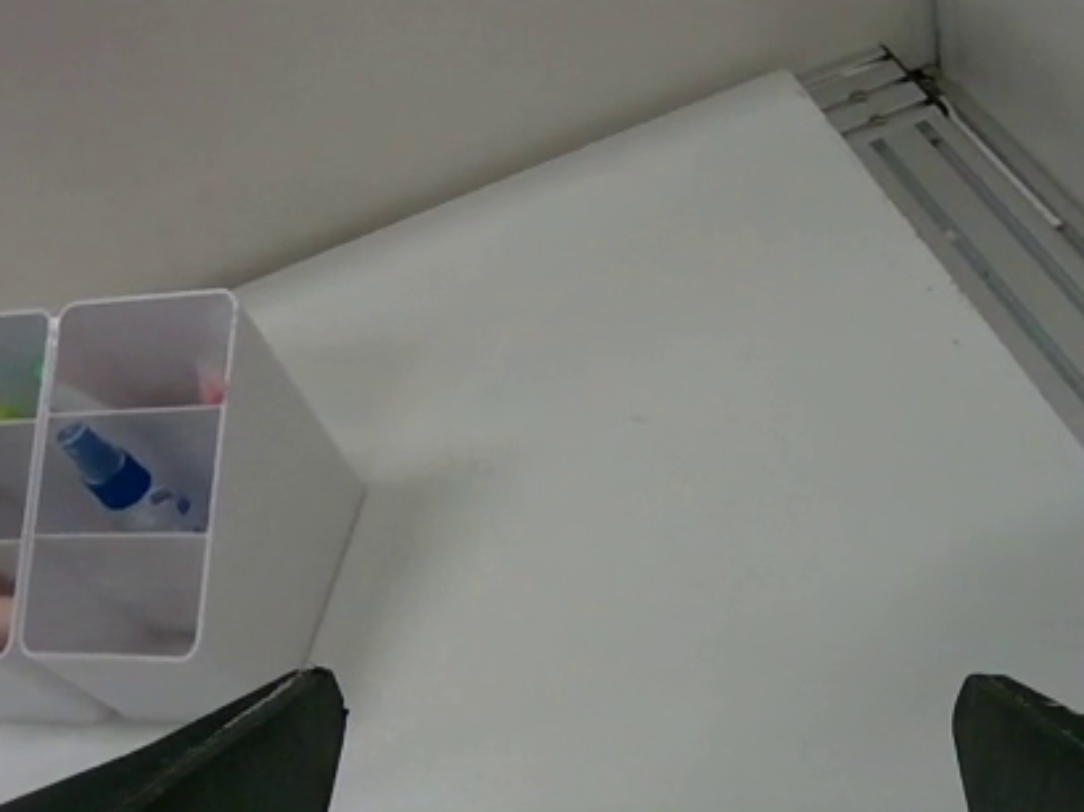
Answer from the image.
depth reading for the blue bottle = 17 inches
